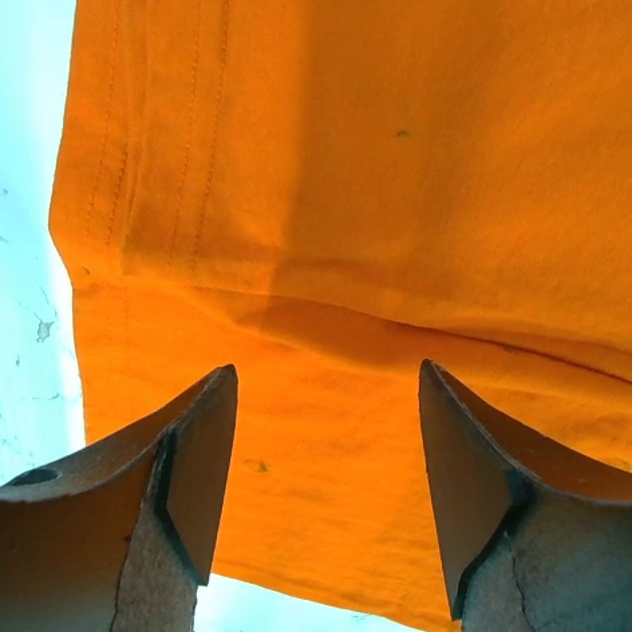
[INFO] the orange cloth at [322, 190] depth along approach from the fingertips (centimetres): 4.7
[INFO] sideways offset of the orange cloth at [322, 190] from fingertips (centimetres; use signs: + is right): -0.1
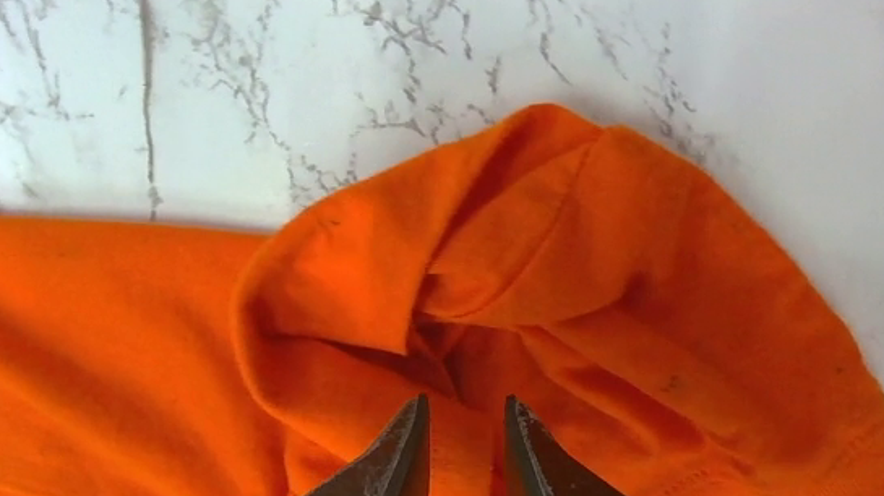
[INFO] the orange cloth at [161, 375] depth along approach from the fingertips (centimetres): 4.9
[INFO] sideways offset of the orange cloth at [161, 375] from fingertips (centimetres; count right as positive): -10.6
